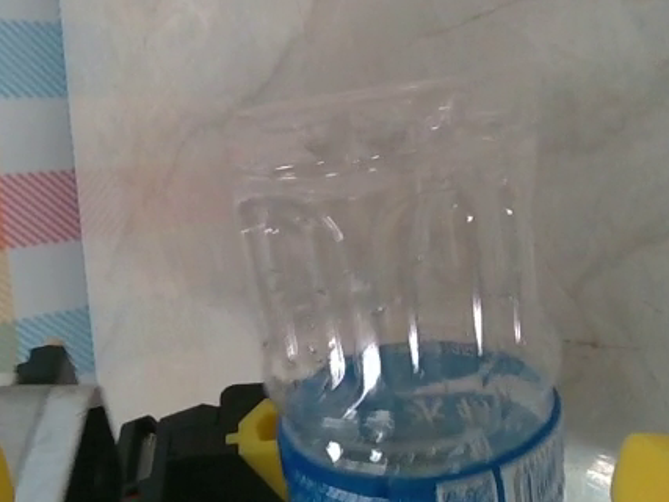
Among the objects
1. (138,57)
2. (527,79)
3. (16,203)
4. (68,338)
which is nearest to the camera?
(527,79)

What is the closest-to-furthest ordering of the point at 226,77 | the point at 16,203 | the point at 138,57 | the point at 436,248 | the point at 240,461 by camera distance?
the point at 240,461, the point at 436,248, the point at 226,77, the point at 138,57, the point at 16,203

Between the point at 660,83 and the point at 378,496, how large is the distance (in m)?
0.130

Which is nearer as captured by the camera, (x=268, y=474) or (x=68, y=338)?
(x=268, y=474)

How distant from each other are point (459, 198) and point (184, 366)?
323 mm

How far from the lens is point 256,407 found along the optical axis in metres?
0.189

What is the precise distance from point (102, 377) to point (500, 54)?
62.5 cm

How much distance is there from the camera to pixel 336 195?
28.7 cm

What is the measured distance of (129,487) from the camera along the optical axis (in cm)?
17.6

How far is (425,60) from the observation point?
0.770 ft

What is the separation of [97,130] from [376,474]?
1.800 feet

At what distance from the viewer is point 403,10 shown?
24.0cm

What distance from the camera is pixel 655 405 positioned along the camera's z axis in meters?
0.183

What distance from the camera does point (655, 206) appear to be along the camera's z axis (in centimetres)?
17.4

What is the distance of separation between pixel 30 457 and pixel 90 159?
0.562m

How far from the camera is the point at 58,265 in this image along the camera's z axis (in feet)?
2.423

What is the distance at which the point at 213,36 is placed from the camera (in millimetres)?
368

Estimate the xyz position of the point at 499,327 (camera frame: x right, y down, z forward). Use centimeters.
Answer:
(5.8, 2.7, 22.2)

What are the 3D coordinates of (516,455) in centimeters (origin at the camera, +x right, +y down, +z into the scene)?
(3.5, 3.9, 12.1)

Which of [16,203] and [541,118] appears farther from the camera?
[16,203]

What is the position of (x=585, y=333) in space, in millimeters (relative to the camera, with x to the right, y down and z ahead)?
(78, 26, 197)

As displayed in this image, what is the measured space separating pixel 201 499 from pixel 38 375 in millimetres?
79

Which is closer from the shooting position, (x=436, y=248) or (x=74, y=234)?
(x=436, y=248)
